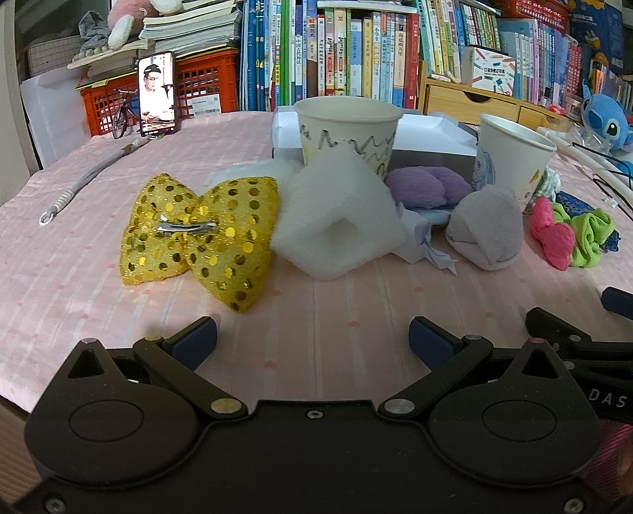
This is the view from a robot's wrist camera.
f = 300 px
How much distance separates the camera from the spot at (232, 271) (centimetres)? 15.3 centimetres.
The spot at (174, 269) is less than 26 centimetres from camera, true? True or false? True.
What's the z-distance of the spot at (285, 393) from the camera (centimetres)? 12.5 centimetres.
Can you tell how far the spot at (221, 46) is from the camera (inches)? 16.6 inches.
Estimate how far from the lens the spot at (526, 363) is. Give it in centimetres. 6.6 centimetres.
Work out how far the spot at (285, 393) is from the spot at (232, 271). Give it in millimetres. 69 millimetres.
